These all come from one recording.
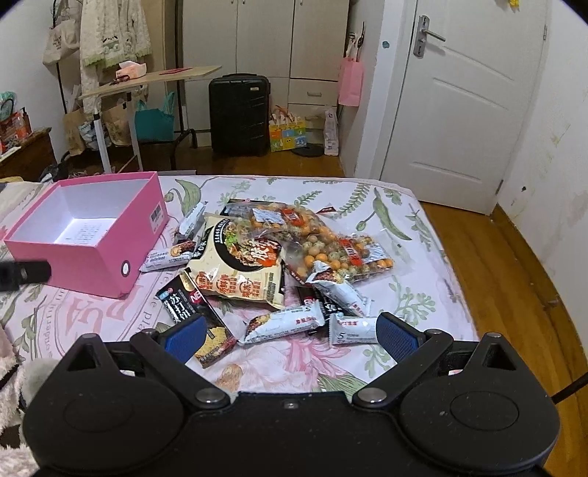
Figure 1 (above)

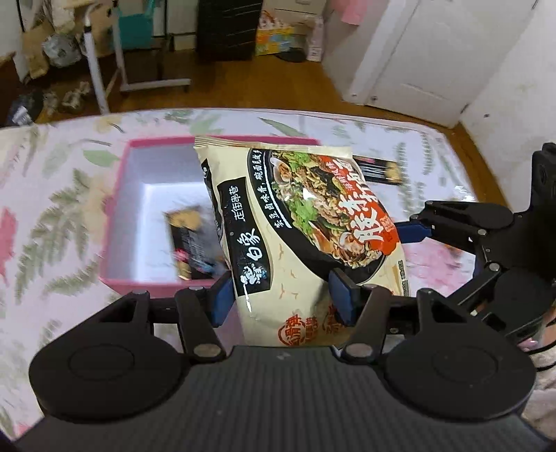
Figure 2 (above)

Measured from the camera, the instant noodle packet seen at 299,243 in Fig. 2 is 16 cm away.
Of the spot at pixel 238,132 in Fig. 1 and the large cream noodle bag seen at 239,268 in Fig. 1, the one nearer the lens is the large cream noodle bag seen at 239,268 in Fig. 1.
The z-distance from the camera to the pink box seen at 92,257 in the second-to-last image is 30 cm.
